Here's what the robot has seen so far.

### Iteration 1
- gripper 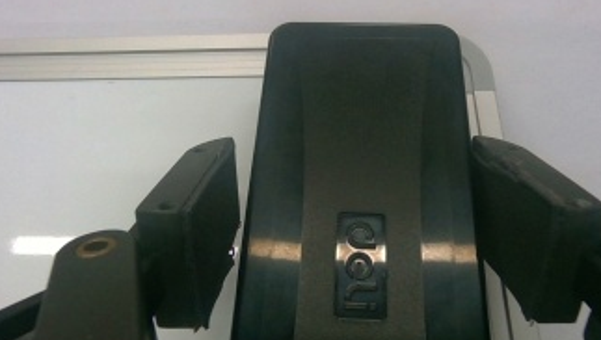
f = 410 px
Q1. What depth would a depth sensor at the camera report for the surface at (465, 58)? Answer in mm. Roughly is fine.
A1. The surface at (465, 58) appears at a camera distance of 137mm.

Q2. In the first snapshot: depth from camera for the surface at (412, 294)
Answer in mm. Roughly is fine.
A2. The camera depth at the surface at (412, 294) is 70mm.

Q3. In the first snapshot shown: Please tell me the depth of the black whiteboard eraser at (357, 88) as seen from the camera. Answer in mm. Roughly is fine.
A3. The black whiteboard eraser at (357, 88) lies at roughly 86mm from the camera.


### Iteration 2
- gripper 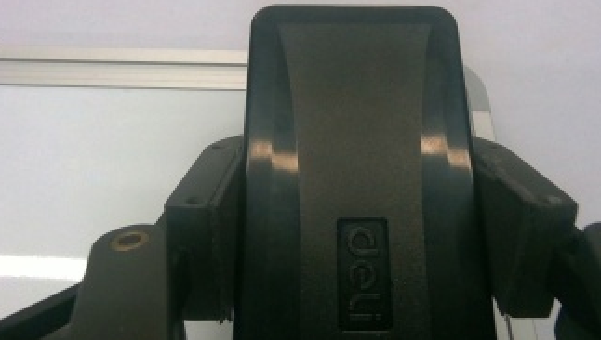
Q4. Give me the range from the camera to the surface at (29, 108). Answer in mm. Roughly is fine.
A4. From where the picture was taken, the surface at (29, 108) is about 153mm away.

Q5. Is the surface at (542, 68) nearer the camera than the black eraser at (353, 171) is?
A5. no


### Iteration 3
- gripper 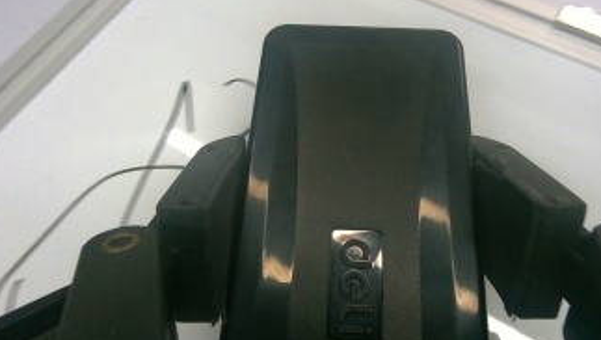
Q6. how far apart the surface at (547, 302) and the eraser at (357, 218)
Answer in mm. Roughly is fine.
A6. The distance separating the surface at (547, 302) and the eraser at (357, 218) is roughly 36mm.

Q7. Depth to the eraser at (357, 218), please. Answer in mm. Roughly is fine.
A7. The camera sees the eraser at (357, 218) at a depth of 76mm.

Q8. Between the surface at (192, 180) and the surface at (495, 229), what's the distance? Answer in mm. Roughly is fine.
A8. Between the surface at (192, 180) and the surface at (495, 229), the distance is 56mm.

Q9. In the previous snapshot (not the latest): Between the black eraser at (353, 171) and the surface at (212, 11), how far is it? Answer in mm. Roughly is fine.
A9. Straight-line distance, the surface at (212, 11) to the black eraser at (353, 171): 131mm.


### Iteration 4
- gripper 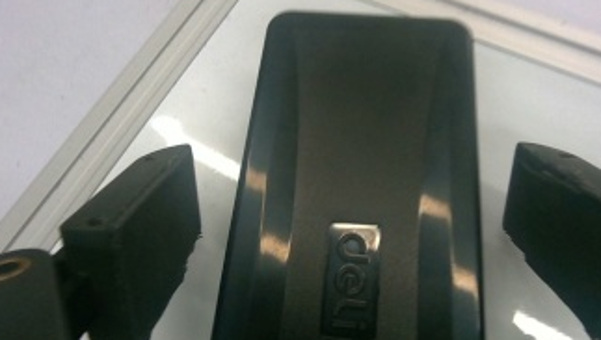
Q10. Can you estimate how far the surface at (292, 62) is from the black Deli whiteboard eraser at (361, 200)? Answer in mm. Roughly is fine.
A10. A straight line from the black Deli whiteboard eraser at (361, 200) to the surface at (292, 62) would be 41mm long.

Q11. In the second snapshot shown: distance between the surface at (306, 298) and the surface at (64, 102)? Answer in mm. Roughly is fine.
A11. From the surface at (306, 298) to the surface at (64, 102) it is 127mm.

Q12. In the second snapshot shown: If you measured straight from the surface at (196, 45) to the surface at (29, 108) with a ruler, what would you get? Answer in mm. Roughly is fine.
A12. From the surface at (196, 45) to the surface at (29, 108) it is 67mm.

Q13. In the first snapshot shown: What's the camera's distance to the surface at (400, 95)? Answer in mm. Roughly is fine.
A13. The surface at (400, 95) is at a depth of 85mm.

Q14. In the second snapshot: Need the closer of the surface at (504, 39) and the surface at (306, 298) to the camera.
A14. Between the surface at (504, 39) and the surface at (306, 298), the one closer to the camera is the surface at (306, 298).

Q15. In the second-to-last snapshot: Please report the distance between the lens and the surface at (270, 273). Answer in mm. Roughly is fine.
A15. Looking through the camera, the surface at (270, 273) is about 72mm away.

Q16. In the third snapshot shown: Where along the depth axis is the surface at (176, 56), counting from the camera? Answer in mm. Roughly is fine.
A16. From the lens, the surface at (176, 56) is about 142mm away.

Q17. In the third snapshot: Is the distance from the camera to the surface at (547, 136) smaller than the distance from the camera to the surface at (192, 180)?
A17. no

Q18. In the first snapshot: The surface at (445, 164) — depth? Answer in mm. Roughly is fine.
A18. Seen from the camera, the surface at (445, 164) lies at a depth of 79mm.

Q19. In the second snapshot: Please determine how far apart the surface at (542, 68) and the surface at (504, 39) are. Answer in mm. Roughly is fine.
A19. The surface at (504, 39) lies at a distance from the surface at (542, 68) of about 20mm.

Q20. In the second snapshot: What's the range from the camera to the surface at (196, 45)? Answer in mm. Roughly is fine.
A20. The estimated depth of the surface at (196, 45) from the camera is 174mm.

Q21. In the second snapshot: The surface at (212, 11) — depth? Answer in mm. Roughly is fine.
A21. The camera's distance to the surface at (212, 11) comes out to 183mm.

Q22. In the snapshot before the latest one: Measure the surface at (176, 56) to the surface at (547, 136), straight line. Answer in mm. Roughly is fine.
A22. The surface at (176, 56) and the surface at (547, 136) are 123mm apart.

